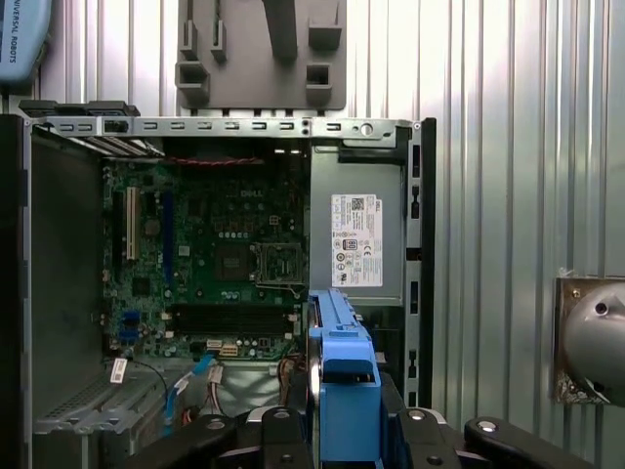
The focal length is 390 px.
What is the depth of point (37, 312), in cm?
34.9
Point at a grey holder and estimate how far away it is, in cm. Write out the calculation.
Pixel: (278, 59)
Opposite edges: (179, 55), (346, 55)
Size in the image = 346 - 179 = 167 px
True size ≈ 20.4 cm
Depth = focal length × true size / size in the image = 390 × 20.4 / 167 = 47.6 cm
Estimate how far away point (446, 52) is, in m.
0.485
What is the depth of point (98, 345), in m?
0.457
